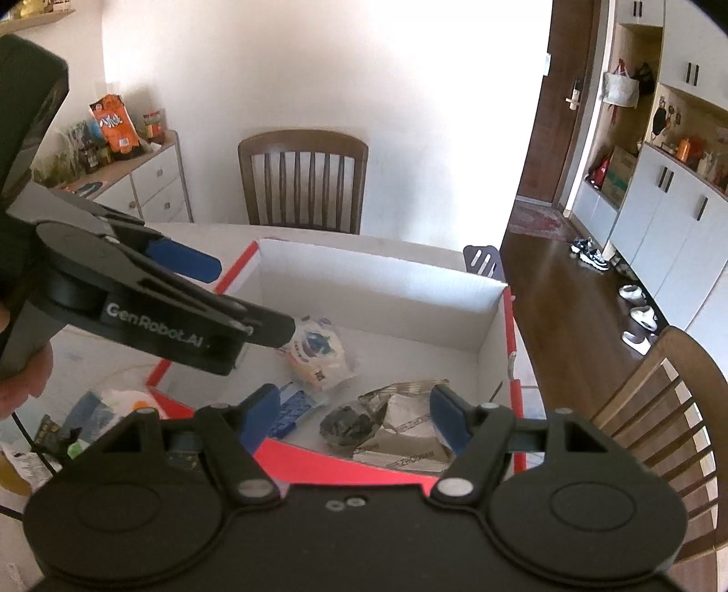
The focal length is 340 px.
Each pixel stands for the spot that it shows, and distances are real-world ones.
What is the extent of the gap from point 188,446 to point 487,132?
3.878 ft

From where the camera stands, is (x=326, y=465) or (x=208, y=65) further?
(x=208, y=65)

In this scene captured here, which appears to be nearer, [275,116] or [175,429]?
[175,429]

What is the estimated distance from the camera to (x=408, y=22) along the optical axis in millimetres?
731

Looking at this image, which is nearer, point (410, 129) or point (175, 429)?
point (175, 429)

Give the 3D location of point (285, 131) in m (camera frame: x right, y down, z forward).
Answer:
(-0.236, -0.600, 0.993)

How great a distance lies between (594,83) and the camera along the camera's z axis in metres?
1.663

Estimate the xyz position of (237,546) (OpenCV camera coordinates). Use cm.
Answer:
(-1.9, 3.6, 4.1)

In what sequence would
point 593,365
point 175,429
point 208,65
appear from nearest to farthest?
1. point 175,429
2. point 208,65
3. point 593,365

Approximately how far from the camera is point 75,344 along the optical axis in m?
0.359

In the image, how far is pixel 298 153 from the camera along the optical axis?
41.65 inches

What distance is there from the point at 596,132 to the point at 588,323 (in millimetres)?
1625

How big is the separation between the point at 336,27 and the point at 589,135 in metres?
2.274

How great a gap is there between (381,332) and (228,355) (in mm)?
294

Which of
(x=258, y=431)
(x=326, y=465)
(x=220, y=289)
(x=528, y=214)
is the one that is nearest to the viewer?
(x=258, y=431)

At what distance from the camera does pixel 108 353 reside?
35.7cm

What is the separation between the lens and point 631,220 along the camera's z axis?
1.612 meters

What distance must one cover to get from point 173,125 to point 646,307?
257.5 centimetres

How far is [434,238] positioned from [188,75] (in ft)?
3.661

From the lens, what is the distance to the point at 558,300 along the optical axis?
1.656 m

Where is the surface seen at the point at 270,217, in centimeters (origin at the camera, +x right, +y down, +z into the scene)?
(-32.2, -35.4, 119.8)

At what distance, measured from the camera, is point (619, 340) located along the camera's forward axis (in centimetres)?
144.3

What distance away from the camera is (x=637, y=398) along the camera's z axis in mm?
1161
